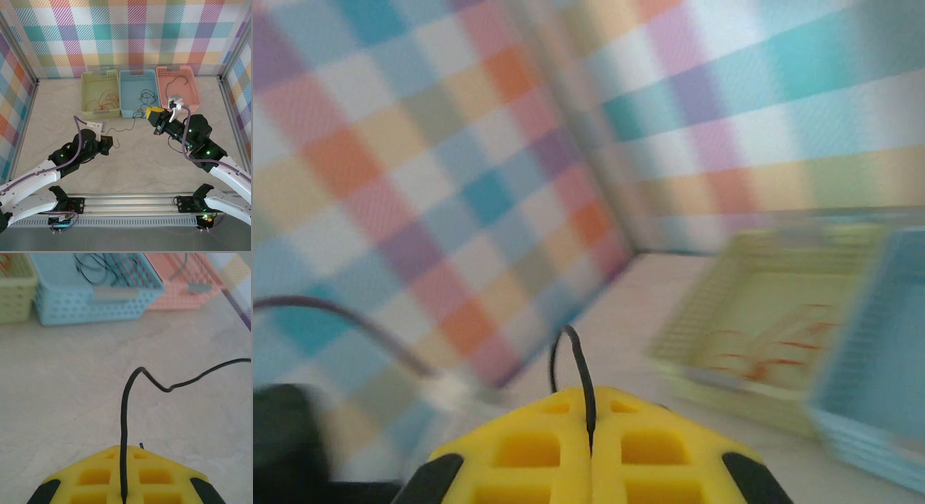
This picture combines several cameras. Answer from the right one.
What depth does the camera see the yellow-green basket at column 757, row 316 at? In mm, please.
Approximately 603 millimetres.
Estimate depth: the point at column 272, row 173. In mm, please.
Approximately 588 millimetres.
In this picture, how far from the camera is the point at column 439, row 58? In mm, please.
Approximately 716 millimetres.
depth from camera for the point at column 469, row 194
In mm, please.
Approximately 759 millimetres.
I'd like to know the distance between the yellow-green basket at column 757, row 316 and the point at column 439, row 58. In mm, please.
Approximately 677 millimetres.
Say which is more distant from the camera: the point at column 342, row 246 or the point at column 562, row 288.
The point at column 562, row 288.
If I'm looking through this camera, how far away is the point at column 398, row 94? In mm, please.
Approximately 680 millimetres.
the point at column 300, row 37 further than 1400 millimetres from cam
No.
